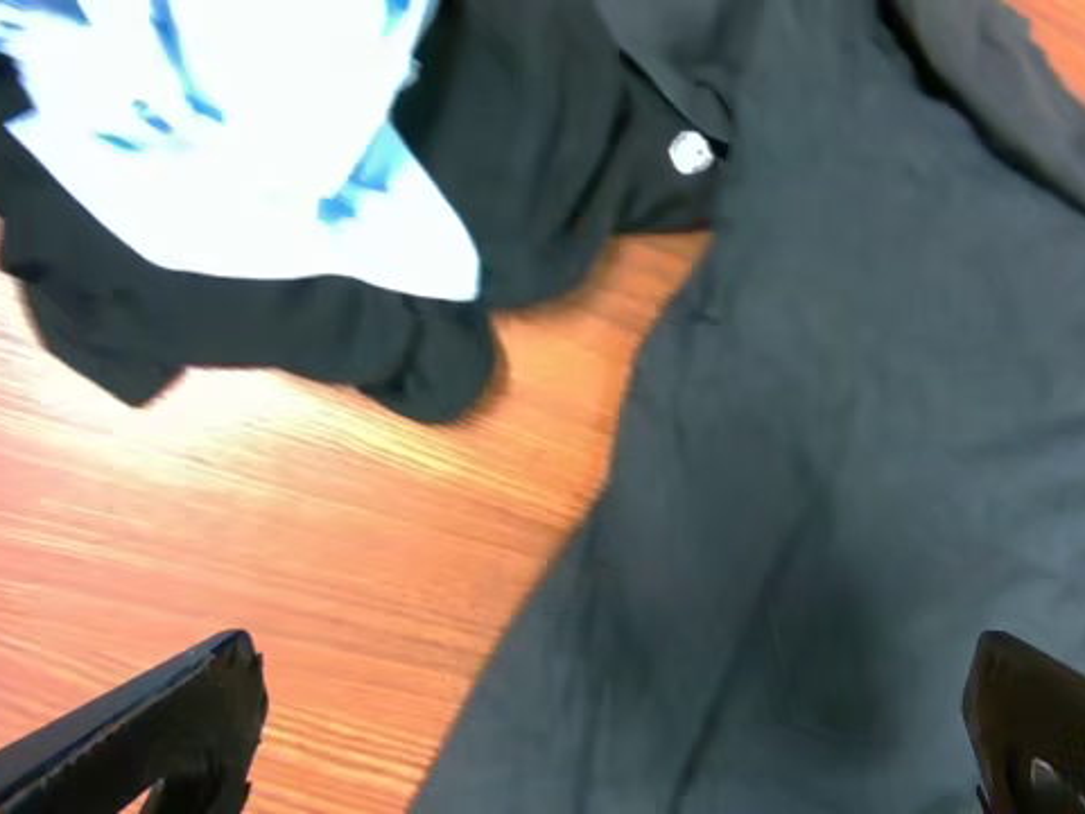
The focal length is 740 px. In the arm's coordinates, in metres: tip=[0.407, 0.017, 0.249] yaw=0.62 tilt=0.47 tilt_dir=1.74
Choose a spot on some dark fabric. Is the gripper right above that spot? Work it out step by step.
Dark fabric: at (536, 123)
Going straight down, the gripper lands at: (498, 460)
Gap right in the image ≈ 0.014 m
Gap up in the image ≈ 0.149 m
Image right, in the arm's axes = (cos(yaw), sin(yaw)) = (cos(0.62), sin(0.62)) = (0.814, 0.581)
Image up, in the arm's axes = (-sin(yaw), cos(yaw)) = (-0.581, 0.814)
Move = gap right × image right + gap up × image up = 0.014 × (0.814, 0.581) + 0.149 × (-0.581, 0.814) = (-0.075, 0.129) m
Target = tip + move = (0.407, 0.017) + (-0.075, 0.129) = (0.332, 0.146) m
Length of the move = √((-0.075)² + 0.129²) = 0.149 m
Lined up (within 0.02 m)? 0.149 ≥ 0.02, so no
